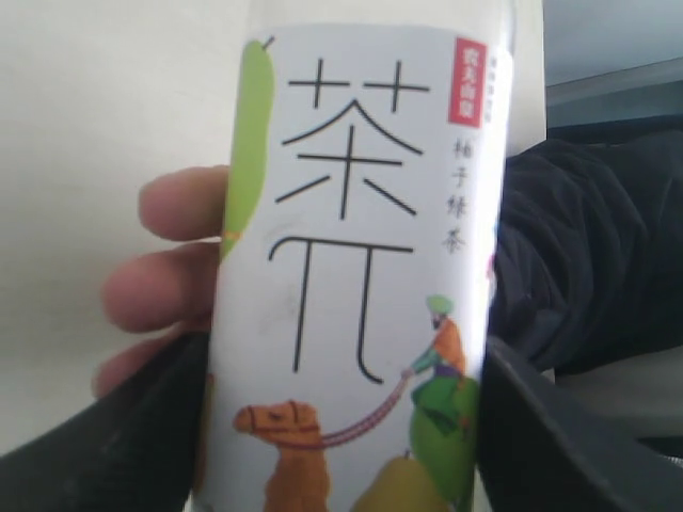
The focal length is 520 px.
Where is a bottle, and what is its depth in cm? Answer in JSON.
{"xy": [356, 282], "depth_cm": 9.5}
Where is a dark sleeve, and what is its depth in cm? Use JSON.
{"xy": [589, 258], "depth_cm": 33.6}
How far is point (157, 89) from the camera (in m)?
0.219
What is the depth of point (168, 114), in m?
0.223
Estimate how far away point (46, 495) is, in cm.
6.0
